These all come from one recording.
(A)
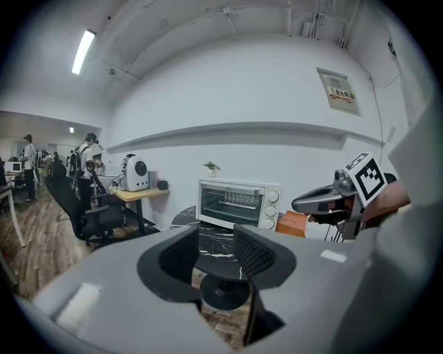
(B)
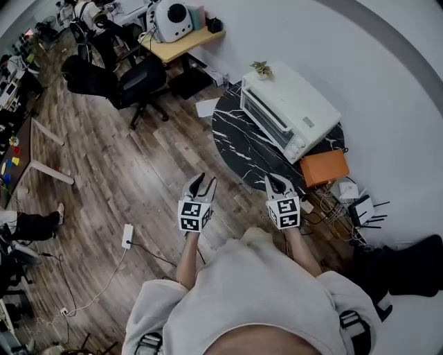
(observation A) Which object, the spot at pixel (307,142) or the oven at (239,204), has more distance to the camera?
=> It would be the spot at pixel (307,142).
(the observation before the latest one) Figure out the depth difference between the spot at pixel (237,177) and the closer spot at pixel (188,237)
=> Depth difference is 0.96 m.
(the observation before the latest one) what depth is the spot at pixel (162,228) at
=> Its depth is about 1.40 m.
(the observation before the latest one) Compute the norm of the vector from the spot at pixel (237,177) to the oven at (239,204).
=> Around 0.57 m.
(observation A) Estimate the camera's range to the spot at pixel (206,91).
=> Around 1.01 m.
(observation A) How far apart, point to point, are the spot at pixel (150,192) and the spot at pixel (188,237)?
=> roughly 1.29 m
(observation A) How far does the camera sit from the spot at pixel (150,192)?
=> 1.10 m or so.
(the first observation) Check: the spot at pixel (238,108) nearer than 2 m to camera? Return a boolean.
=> true
